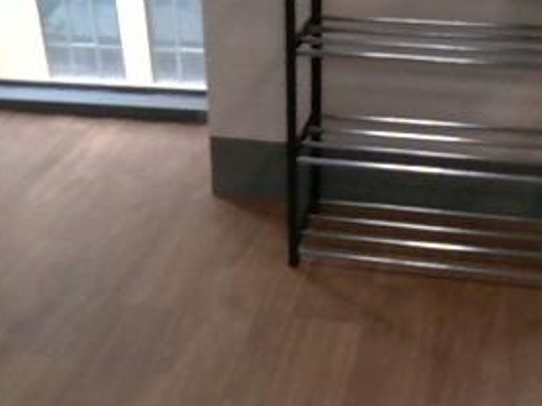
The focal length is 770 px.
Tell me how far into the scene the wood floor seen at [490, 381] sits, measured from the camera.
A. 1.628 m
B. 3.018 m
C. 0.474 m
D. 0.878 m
D
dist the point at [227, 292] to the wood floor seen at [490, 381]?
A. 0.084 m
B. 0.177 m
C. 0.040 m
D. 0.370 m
D
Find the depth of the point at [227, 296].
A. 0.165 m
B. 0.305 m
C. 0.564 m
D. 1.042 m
D
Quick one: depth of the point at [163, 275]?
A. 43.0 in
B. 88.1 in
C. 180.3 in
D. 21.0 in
A
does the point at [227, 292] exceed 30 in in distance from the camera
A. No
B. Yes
B
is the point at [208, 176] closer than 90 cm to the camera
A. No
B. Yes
A
